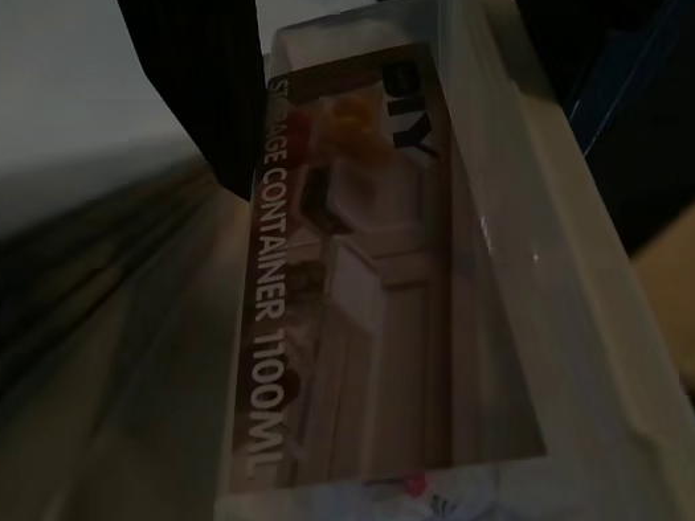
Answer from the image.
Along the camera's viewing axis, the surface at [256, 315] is 7.3 cm out.
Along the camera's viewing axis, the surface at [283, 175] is 8.7 cm out.
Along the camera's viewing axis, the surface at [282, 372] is 7.0 cm out.
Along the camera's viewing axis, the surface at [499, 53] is 7.6 cm out.
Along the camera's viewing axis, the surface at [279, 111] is 9.6 cm out.
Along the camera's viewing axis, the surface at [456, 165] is 8.6 cm out.
